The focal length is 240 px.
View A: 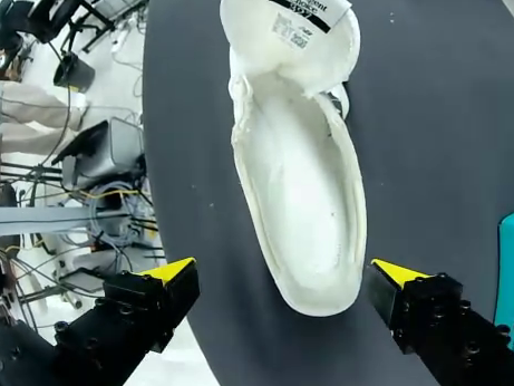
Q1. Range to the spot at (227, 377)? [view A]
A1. approx. 0.252 m

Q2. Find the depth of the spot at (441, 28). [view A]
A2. approx. 0.188 m

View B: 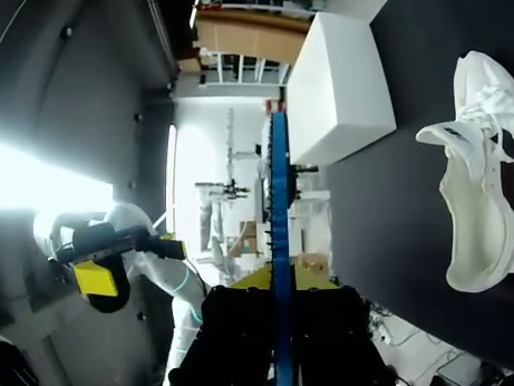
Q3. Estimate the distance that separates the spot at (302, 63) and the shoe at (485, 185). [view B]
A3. approx. 0.572 m

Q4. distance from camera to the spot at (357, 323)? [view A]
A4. approx. 0.216 m

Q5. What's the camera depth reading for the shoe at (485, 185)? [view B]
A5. approx. 0.135 m

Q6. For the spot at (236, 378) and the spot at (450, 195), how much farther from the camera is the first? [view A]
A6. approx. 0.055 m

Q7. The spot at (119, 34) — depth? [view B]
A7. approx. 2.510 m

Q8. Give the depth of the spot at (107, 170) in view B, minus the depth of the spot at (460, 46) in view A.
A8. 3.215 m

